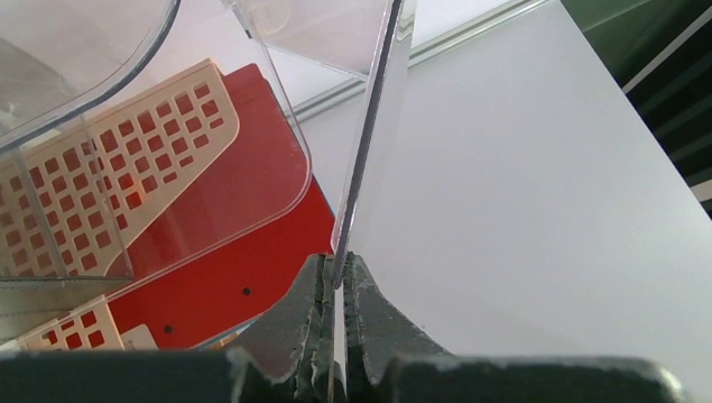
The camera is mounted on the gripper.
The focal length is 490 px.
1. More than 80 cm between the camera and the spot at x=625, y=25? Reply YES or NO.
YES
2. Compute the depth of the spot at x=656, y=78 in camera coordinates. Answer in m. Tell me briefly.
The distance between the lens and the spot at x=656, y=78 is 1.731 m.
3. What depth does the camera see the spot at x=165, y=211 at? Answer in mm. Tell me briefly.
The distance from the camera to the spot at x=165, y=211 is 448 mm.
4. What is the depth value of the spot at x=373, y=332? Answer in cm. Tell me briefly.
The spot at x=373, y=332 is at a depth of 8.4 cm.
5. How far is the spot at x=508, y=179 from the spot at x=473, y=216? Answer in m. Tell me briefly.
distance from the spot at x=508, y=179 to the spot at x=473, y=216 is roughly 0.100 m
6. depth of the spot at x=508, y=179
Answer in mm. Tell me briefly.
The z-distance from the camera to the spot at x=508, y=179 is 933 mm.
